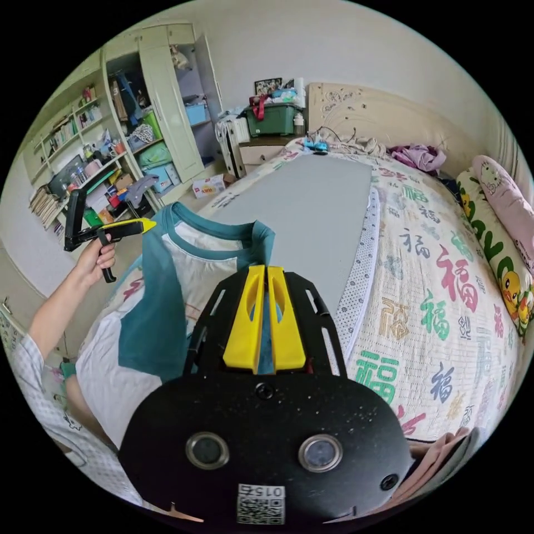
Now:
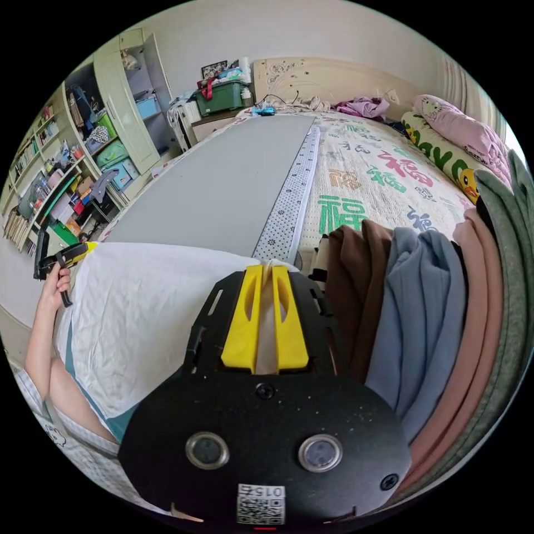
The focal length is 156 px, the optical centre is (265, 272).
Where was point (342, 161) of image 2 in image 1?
[400, 280]
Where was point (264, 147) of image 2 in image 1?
[317, 229]
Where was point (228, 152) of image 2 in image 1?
[274, 224]
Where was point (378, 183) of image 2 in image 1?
[425, 329]
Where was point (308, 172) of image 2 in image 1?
[360, 306]
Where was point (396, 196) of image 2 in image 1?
[435, 349]
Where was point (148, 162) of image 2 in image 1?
[191, 171]
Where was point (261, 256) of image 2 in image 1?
hidden
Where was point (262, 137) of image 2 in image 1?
[315, 204]
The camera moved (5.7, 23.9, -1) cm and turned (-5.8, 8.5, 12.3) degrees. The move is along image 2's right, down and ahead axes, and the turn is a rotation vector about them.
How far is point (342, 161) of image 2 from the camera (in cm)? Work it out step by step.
Match in image 1: (400, 280)
Lens distortion: too large to triangulate
Estimated depth ≈ 35.4 cm
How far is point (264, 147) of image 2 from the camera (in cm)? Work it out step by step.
Match in image 1: (317, 229)
Lens distortion: too large to triangulate
Estimated depth ≈ 43.9 cm
